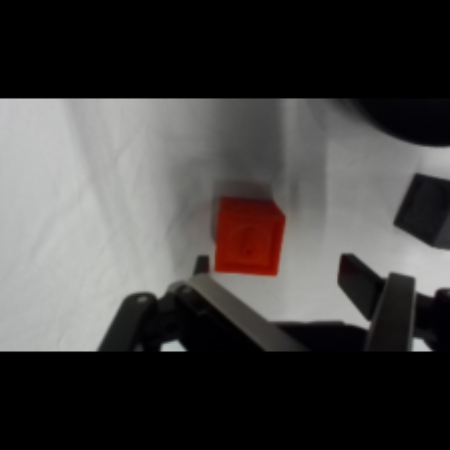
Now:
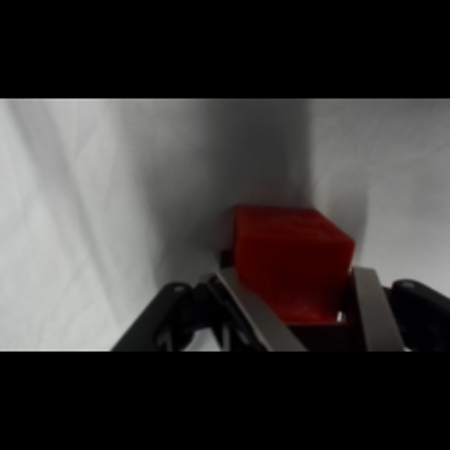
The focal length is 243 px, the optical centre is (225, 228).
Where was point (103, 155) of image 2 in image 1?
[133, 162]
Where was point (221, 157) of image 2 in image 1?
[208, 165]
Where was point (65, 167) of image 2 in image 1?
[108, 168]
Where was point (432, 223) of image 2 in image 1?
[346, 213]
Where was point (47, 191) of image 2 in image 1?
[95, 183]
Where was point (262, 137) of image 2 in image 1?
[233, 154]
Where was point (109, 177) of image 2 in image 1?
[136, 176]
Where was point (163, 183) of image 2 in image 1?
[170, 181]
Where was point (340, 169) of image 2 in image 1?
[284, 175]
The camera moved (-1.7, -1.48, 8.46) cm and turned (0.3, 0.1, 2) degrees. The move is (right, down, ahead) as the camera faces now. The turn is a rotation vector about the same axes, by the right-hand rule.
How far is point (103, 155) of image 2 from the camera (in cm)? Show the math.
In image 1: (133, 162)
Lens distortion: small
With the camera's turn undone = (133, 162) rotated by (-0.3, -0.1, -2) degrees = (130, 167)
Parallax in x = 130 − 103 = 27 px
Pixels from centre = 130 − 225 = -95 px
Depth = (focal length × move right − pixels from centre × move ahead) / parallax = (243 × (-1.7) − (-95) × 8.46) / 27 = (-413.1 − (-803.7)) / 27 = 390.6 / 27 = 14.5 cm
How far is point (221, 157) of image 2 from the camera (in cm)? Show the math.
In image 1: (208, 165)
Lens distortion: small
With the camera's turn undone = (208, 165) rotated by (-0.3, -0.1, -2) degrees = (205, 167)
Parallax in x = 205 − 221 = -16 px
Pixels from centre = 205 − 225 = -20 px
Depth = (focal length × move right − pixels from centre × move ahead) / parallax = (243 × (-1.7) − (-20) × 8.46) / (-16) = (-413.1 − (-169.2)) / (-16) = -243.9 / (-16) = 15.2 cm
